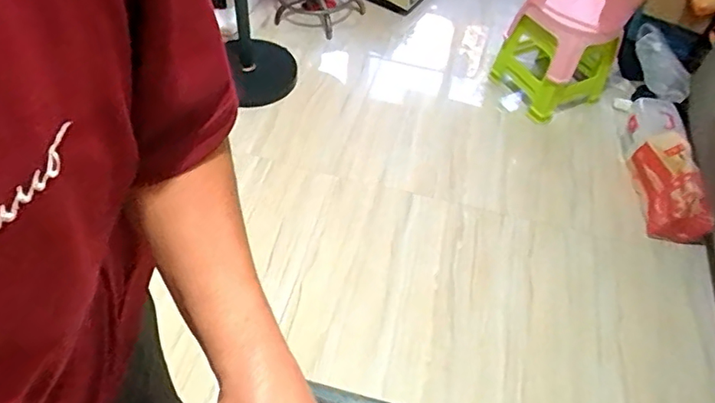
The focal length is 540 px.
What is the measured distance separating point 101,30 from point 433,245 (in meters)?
1.369

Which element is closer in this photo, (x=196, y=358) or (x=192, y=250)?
(x=192, y=250)

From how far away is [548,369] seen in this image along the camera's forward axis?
1.382 meters

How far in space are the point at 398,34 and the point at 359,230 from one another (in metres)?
1.167

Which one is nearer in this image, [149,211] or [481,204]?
[149,211]

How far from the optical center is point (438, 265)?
147.7cm

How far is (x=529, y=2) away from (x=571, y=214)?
0.705m

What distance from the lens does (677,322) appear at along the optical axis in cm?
135.2

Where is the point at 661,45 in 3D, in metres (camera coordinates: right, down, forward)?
(1.086, -0.557, 1.878)

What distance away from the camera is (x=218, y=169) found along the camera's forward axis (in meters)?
0.313

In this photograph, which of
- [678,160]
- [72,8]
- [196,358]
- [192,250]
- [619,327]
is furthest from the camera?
[678,160]

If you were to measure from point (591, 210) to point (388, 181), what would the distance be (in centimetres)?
61.9

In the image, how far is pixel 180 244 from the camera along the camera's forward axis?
293 mm

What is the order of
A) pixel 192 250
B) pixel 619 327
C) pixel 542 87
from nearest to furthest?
pixel 192 250, pixel 619 327, pixel 542 87

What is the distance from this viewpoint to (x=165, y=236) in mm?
296

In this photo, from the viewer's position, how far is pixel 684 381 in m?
1.258

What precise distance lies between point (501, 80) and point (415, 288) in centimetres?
98.0

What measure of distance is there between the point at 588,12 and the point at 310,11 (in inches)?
44.86

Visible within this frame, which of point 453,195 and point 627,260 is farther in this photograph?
point 453,195

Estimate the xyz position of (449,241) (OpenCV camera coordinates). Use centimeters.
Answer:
(26.2, 11.5, 152.2)

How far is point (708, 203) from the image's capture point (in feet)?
4.727

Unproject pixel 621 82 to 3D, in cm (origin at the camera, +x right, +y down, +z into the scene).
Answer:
(101.2, -45.6, 202.1)

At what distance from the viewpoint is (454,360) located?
4.166 feet
